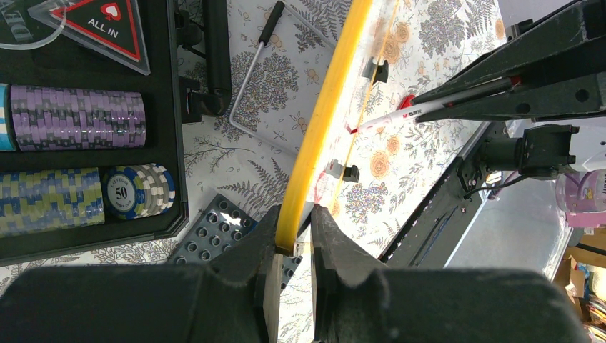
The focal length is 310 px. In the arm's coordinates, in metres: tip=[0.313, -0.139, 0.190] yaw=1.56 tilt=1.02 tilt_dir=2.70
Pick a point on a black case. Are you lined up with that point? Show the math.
Black case: at (61, 64)
Going straight down, the gripper lands at: (198, 195)
Gap right in the image ≈ -0.103 m
Gap up in the image ≈ 0.090 m
Image right, in the arm's axes = (cos(yaw), sin(yaw)) = (cos(1.56), sin(1.56)) = (0.011, 1.000)
Image up, in the arm's axes = (-sin(yaw), cos(yaw)) = (-1.000, 0.011)
Move = gap right × image right + gap up × image up = -0.103 × (0.011, 1.000) + 0.090 × (-1.000, 0.011) = (-0.091, -0.102) m
Goal = tip + move = (0.313, -0.139) + (-0.091, -0.102) = (0.222, -0.241) m
Length of the move = √((-0.091)² + (-0.102)²) = 0.137 m
Lined up (within 0.02 m)? 0.137 ≥ 0.02, so no
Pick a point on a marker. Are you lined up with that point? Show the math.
Marker: at (406, 114)
Going straight down, the gripper lands at: (198, 195)
Gap right in the image ≈ 0.128 m
Gap up in the image ≈ 0.069 m
Image right, in the arm's axes = (cos(yaw), sin(yaw)) = (cos(1.56), sin(1.56)) = (0.011, 1.000)
Image up, in the arm's axes = (-sin(yaw), cos(yaw)) = (-1.000, 0.011)
Move = gap right × image right + gap up × image up = 0.128 × (0.011, 1.000) + 0.069 × (-1.000, 0.011) = (-0.068, 0.129) m
Goal = tip + move = (0.313, -0.139) + (-0.068, 0.129) = (0.245, -0.010) m
Length of the move = √((-0.068)² + 0.129²) = 0.146 m
Lined up (within 0.02 m)? 0.146 ≥ 0.02, so no
